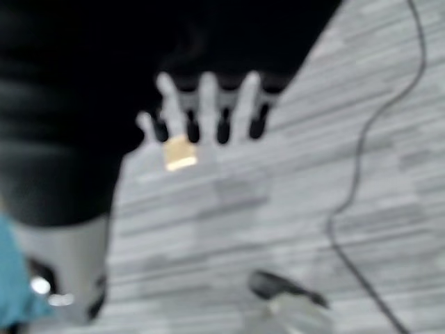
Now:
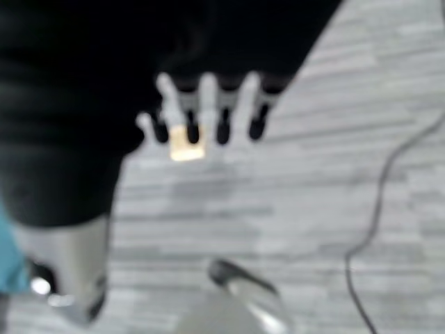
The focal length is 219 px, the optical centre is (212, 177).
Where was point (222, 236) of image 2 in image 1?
[225, 231]
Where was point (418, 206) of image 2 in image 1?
[409, 168]
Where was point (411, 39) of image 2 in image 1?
[372, 15]
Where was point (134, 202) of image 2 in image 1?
[136, 214]
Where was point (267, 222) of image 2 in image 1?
[265, 210]
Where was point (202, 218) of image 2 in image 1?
[203, 218]
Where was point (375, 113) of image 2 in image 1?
[350, 89]
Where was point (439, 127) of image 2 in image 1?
[414, 90]
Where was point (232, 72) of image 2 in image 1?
on the gripper
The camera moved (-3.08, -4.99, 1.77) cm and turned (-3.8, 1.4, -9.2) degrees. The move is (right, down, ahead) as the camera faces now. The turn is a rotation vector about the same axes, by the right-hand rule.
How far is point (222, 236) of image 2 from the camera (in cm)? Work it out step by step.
In image 1: (225, 231)
Lens distortion: small
Without the rotation = (225, 231) rotated by (3.8, -1.4, 9.2) degrees = (212, 217)
Shift in y = 217 - 236 = -19 px
Pixels from centre = 217 - 177 = 40 px
Depth = (focal length × move down - pixels from centre × move ahead) / shift = (219 × (-4.99) - 40 × 1.77) / (-19) = (-1092.81 - 70.8) / (-19) = -1163.61 / (-19) = 61.2 cm
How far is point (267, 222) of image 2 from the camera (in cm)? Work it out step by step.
In image 1: (265, 210)
Lens distortion: small
Without the rotation = (265, 210) rotated by (3.8, -1.4, 9.2) degrees = (254, 203)
Shift in y = 203 - 222 = -19 px
Pixels from centre = 203 - 177 = 26 px
Depth = (focal length × move down - pixels from centre × move ahead) / shift = (219 × (-4.99) - 26 × 1.77) / (-19) = (-1092.81 - 46.02) / (-19) = -1138.83 / (-19) = 59.9 cm
